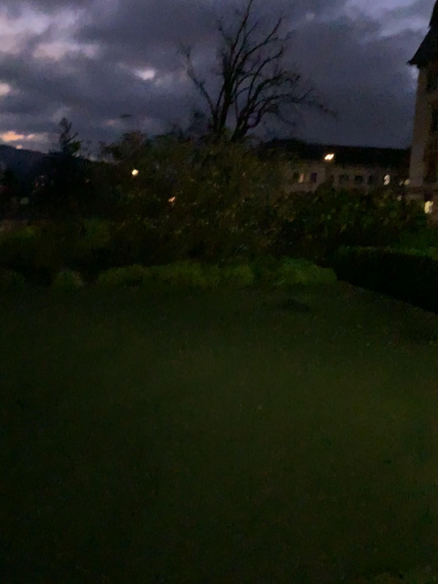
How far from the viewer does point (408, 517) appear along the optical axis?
2.35m

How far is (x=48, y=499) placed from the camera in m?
2.40

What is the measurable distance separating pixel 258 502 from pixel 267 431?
0.76 metres

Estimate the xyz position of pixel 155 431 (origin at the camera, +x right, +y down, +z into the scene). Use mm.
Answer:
(-402, 930, 3107)

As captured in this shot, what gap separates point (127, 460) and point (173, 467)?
0.27 meters

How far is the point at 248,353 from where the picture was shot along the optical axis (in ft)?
15.4

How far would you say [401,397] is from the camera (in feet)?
12.4

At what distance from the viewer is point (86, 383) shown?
379 cm

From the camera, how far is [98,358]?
4.33 m

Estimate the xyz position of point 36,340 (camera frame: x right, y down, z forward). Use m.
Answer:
(-1.75, 0.52, 4.69)

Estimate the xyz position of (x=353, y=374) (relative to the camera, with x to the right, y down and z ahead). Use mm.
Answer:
(1187, 776, 4262)

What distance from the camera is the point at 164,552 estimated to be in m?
2.10

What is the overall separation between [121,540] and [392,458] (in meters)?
1.62

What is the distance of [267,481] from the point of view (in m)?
2.59

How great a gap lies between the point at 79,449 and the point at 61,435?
22 centimetres

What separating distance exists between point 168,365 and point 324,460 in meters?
1.82

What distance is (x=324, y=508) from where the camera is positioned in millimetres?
2383
